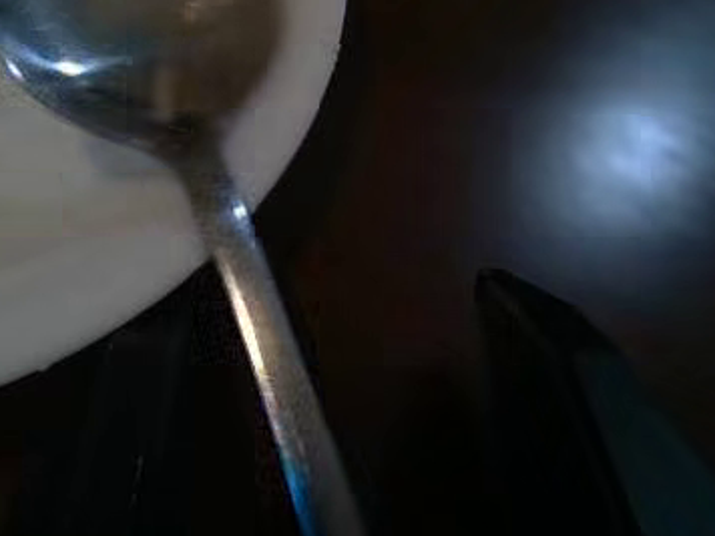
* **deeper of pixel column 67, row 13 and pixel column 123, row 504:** Pixel column 67, row 13
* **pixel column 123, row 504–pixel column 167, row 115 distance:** 6.0 cm
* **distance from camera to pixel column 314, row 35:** 11.1 cm
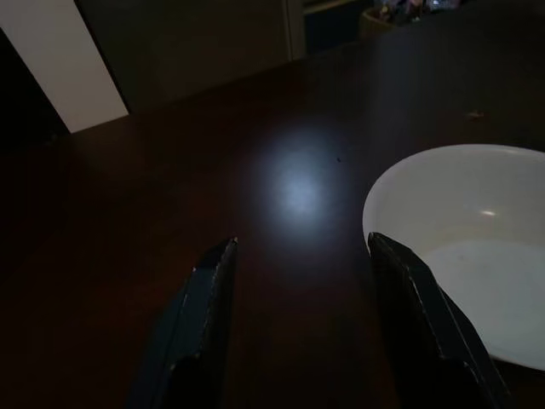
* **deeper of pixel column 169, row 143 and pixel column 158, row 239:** Pixel column 169, row 143
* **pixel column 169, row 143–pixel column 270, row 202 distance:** 14.5 cm
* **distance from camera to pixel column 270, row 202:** 26.4 cm
